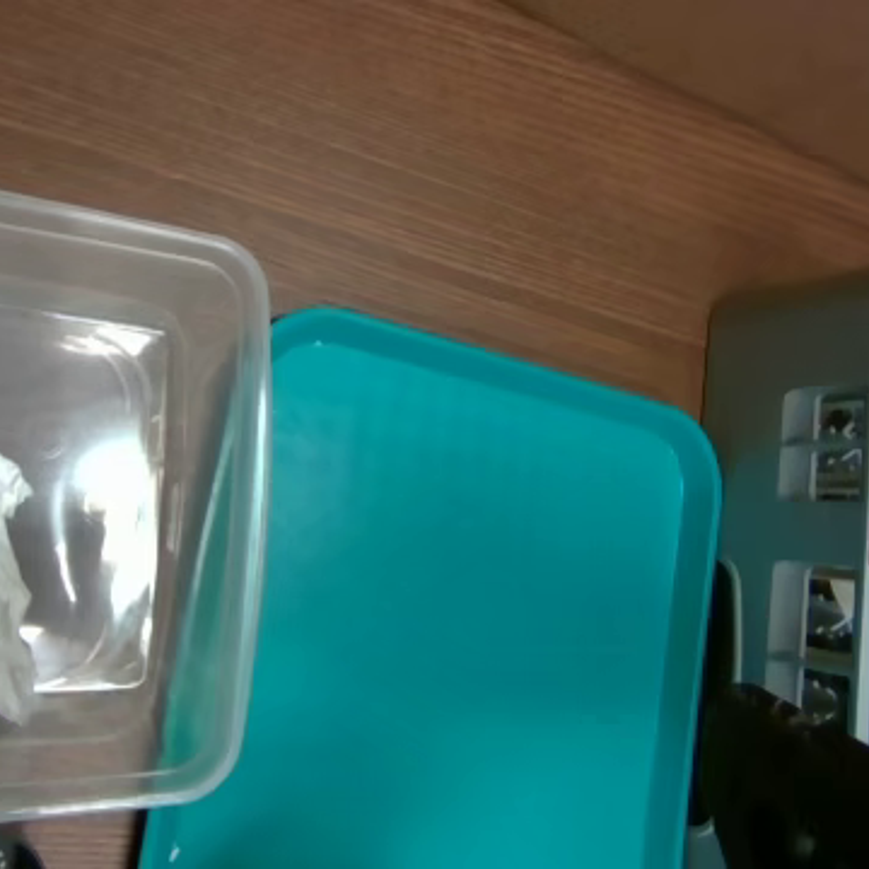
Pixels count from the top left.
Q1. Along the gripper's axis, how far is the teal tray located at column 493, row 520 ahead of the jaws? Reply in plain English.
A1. Estimated 11.3 inches.

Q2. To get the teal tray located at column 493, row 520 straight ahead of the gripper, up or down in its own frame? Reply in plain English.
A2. It's down.

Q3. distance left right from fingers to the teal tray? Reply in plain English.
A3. Maybe 3.3 inches to the right.

